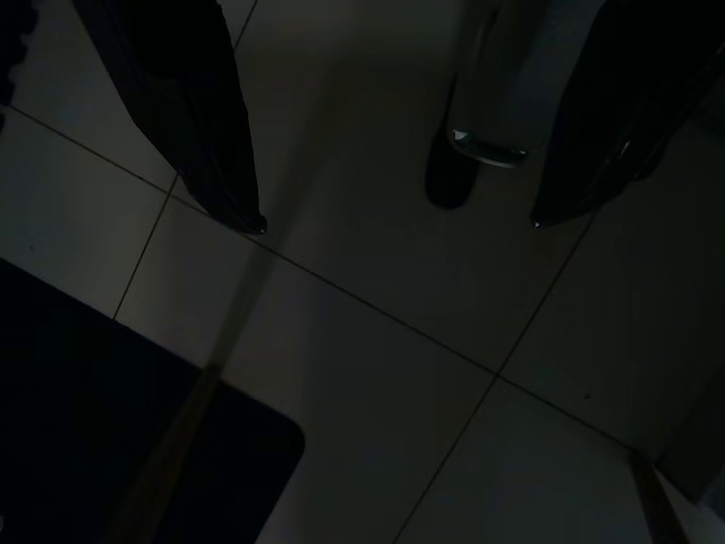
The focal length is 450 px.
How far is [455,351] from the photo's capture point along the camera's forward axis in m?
0.698

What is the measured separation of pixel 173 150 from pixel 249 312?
26.29 inches

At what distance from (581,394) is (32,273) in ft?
3.014

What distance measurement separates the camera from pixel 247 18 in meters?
0.658

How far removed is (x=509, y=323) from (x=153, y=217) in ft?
1.921

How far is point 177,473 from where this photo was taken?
0.547 metres

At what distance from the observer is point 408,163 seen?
0.659 m

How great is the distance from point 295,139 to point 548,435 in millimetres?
600

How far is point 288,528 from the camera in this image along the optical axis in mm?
782

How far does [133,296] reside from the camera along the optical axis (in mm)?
745

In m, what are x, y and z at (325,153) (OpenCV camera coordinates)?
(-0.056, -0.190, 0.672)

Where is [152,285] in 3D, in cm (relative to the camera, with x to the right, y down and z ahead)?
(-34.6, 0.7, 73.8)

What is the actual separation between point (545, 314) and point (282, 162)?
1.501 feet

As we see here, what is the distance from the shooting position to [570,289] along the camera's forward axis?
66.4 cm

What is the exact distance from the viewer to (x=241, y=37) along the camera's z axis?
0.663 m

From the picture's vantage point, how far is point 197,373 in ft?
2.453

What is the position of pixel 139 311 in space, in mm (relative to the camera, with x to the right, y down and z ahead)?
(-371, 51, 746)

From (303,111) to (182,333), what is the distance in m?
0.405
